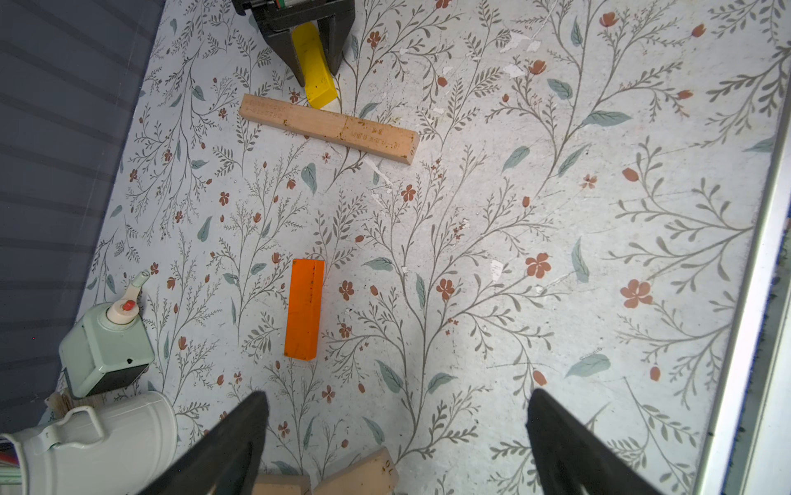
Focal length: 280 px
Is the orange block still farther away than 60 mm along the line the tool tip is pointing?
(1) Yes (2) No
(1) Yes
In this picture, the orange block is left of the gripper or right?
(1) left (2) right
(1) left
